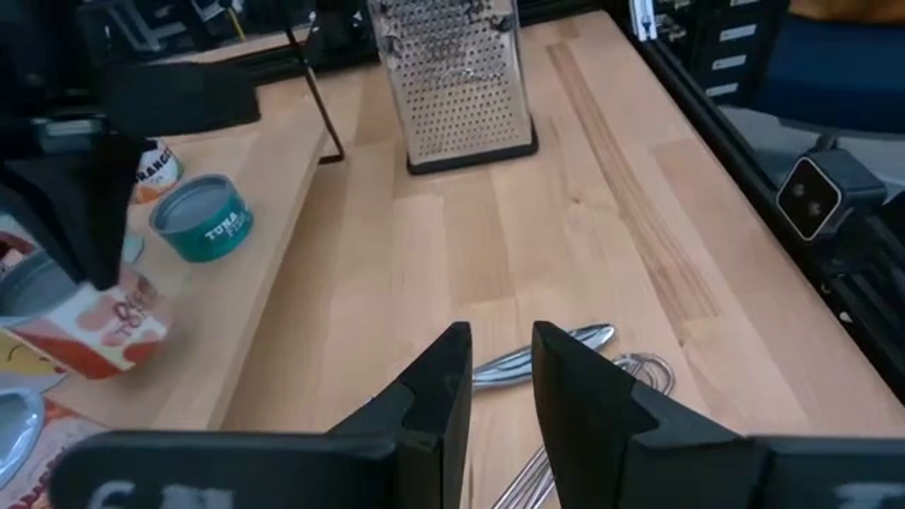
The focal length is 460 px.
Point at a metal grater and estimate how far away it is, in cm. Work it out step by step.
Pixel: (447, 40)
Edge pixels: (392, 87), (519, 68)
Size in the image = sqrt((519 - 392)**2 + (87 - 68)**2) = 128 px
True size ~ 10.7 cm
Depth = focal length * true size / size in the image = 460 * 10.7 / 128 = 38.5 cm
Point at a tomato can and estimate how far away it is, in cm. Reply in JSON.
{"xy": [95, 330], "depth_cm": 24.4}
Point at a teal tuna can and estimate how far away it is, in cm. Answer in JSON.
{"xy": [202, 219], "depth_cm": 33.2}
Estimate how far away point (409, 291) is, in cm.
35.0
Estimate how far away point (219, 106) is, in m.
0.190
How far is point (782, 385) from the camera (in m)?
0.255
